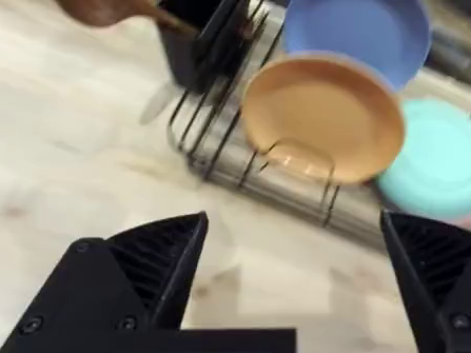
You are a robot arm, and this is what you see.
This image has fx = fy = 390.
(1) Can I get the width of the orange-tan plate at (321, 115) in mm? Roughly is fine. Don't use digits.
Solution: one hundred seventy-six millimetres
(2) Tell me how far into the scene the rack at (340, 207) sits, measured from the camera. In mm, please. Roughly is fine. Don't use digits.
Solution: four hundred eighty-four millimetres
